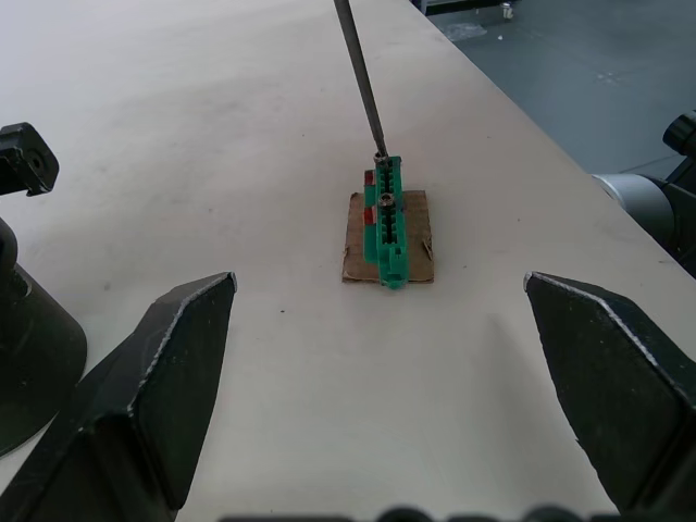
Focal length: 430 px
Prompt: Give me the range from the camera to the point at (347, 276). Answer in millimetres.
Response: Approximately 131 mm

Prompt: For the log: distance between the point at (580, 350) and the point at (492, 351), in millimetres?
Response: Approximately 34 mm

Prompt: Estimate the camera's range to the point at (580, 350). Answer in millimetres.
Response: Approximately 78 mm

